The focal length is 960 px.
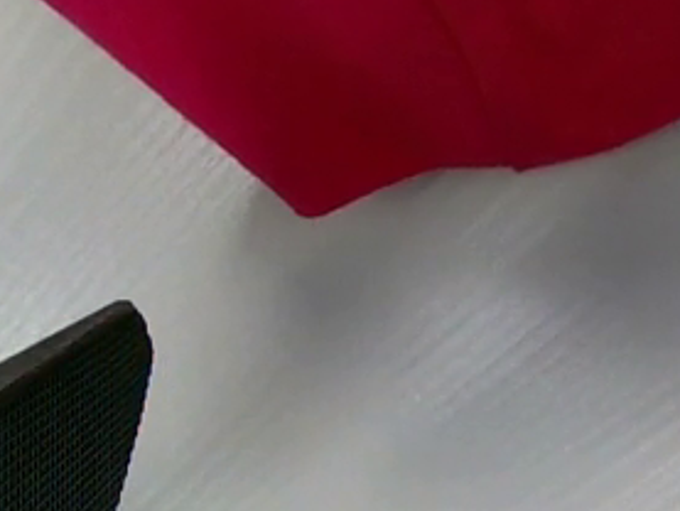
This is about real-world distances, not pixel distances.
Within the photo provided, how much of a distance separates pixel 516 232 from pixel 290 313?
0.044 m

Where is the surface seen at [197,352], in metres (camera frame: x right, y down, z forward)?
(-0.026, 0.018, 0.186)

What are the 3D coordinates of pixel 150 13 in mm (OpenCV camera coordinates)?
(-28, -36, 146)

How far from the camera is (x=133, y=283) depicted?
0.601 ft

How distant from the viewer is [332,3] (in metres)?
0.143

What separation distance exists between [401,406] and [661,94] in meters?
0.074

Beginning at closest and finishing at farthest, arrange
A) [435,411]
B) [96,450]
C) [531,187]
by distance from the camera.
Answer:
[96,450] → [531,187] → [435,411]

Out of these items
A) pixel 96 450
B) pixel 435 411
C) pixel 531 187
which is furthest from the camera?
pixel 435 411

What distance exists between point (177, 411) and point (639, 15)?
0.114 m

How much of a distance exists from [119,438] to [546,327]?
0.237 feet

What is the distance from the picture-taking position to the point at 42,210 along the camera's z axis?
0.597 feet

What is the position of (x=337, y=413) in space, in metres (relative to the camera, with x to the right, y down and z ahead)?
(0.000, 0.030, 0.183)

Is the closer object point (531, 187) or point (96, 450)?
point (96, 450)

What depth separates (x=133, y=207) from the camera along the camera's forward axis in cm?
17.7

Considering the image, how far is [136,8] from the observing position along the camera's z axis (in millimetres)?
146

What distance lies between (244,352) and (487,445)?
0.159 feet

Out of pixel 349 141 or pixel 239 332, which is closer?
pixel 349 141

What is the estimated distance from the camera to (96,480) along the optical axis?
13.6cm

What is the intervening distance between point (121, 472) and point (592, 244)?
0.082 meters

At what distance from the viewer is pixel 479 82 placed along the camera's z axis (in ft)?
0.474

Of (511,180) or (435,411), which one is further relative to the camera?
(435,411)

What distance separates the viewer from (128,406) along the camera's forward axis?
0.149 meters

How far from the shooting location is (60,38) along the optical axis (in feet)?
0.550
